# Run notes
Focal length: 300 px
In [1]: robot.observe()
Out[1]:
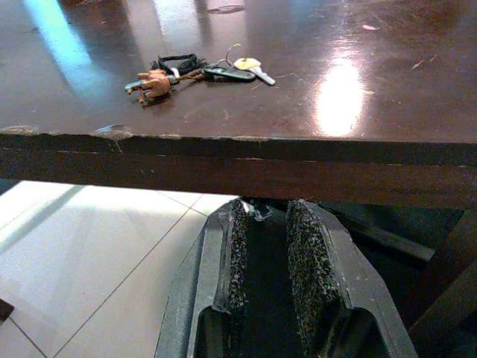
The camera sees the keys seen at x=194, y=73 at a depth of 26.3 cm.
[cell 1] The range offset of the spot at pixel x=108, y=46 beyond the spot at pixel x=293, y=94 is 13.9 cm.
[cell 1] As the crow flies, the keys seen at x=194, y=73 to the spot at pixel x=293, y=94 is 9.2 cm.
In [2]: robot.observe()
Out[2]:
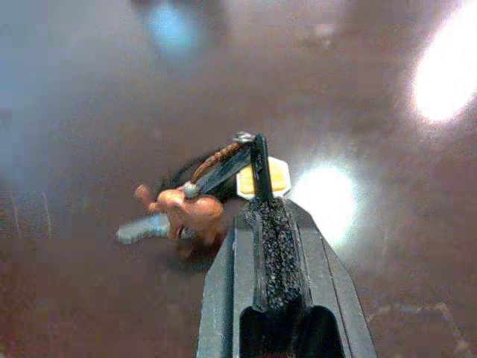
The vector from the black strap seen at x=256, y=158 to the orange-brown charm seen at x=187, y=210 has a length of 3.7 cm.
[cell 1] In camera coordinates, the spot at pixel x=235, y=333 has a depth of 6.9 cm.
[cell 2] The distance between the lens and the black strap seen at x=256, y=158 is 11.6 cm.
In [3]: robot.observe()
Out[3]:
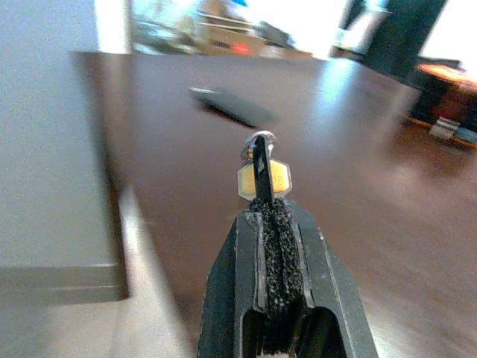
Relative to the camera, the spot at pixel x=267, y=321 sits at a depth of 6.6 cm.
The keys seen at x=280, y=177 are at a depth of 11.8 cm.
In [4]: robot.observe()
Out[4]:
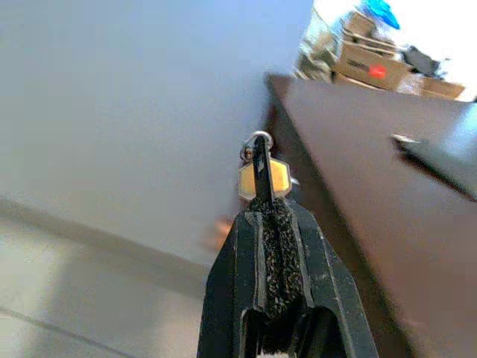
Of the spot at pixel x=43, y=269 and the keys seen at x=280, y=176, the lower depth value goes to the keys seen at x=280, y=176.
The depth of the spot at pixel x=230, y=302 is 6.4 cm.
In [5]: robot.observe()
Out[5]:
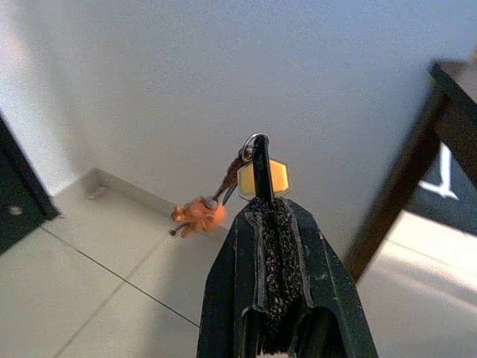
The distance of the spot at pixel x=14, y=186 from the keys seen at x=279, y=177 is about 103.1 cm.
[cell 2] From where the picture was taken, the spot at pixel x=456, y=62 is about 18.0 cm away.
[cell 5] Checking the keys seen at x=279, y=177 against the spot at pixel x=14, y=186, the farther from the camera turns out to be the spot at pixel x=14, y=186.
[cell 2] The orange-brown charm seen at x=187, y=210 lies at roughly 12.7 cm from the camera.
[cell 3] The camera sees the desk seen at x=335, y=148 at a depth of 35.9 cm.
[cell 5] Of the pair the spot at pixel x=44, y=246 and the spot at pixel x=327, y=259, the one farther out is the spot at pixel x=44, y=246.
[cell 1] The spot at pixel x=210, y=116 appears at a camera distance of 21.9 cm.
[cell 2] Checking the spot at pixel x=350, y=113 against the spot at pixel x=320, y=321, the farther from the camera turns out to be the spot at pixel x=350, y=113.
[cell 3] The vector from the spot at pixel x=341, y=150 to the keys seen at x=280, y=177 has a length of 26.4 cm.
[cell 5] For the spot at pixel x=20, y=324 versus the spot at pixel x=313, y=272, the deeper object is the spot at pixel x=20, y=324.
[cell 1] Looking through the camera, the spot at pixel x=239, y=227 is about 9.0 cm away.
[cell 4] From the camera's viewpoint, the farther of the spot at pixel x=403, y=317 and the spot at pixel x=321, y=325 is the spot at pixel x=403, y=317.
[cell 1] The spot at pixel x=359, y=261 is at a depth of 7.5 cm.
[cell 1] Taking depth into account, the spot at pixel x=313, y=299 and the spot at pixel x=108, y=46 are 38.7 cm apart.
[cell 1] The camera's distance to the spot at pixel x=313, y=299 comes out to 7.5 cm.
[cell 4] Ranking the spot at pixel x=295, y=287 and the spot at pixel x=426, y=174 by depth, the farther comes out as the spot at pixel x=426, y=174.
